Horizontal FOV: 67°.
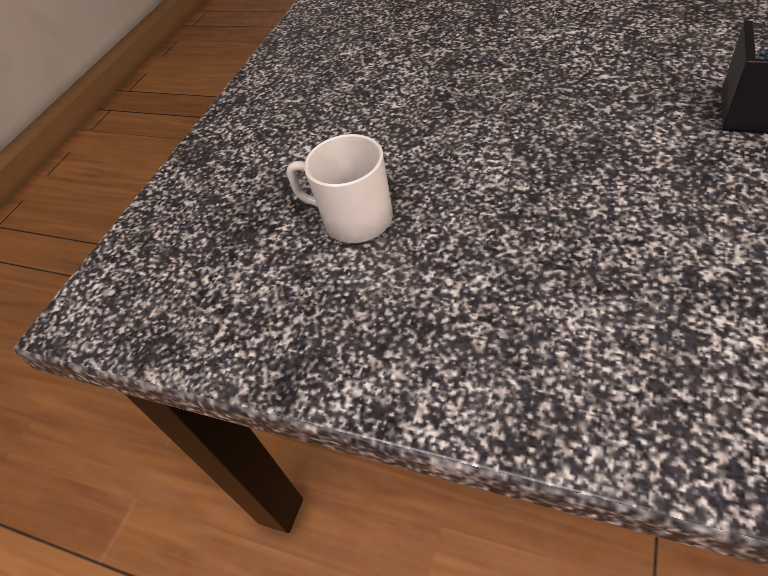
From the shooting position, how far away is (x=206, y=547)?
1.248 m

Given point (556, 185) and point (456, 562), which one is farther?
point (456, 562)

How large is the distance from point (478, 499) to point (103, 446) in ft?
3.037

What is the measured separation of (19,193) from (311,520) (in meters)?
1.759

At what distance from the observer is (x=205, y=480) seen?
1.345m

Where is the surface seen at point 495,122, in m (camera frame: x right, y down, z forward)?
(0.154, -0.229, 0.801)

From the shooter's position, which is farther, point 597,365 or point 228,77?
point 228,77

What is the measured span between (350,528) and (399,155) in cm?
82.1

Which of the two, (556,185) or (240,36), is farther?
(240,36)

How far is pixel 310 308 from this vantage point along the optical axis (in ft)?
2.117

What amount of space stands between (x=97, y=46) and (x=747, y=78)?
2.644m

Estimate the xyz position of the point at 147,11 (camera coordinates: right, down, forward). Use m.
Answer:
(-1.132, -1.323, 2.776)

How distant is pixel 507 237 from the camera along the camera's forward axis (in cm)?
66.6

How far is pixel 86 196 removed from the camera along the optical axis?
83.04 inches

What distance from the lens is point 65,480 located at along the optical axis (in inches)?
55.17

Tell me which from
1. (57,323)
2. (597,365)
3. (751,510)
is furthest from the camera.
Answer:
(57,323)

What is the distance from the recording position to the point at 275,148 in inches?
33.18

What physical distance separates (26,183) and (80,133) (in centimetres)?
31.3

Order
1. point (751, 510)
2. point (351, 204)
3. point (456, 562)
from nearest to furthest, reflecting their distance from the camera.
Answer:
point (751, 510)
point (351, 204)
point (456, 562)

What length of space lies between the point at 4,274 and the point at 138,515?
3.509ft

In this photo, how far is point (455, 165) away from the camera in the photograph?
758 mm

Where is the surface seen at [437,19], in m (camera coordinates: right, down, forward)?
(0.093, -0.465, 1.005)

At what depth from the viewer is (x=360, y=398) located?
1.853 feet
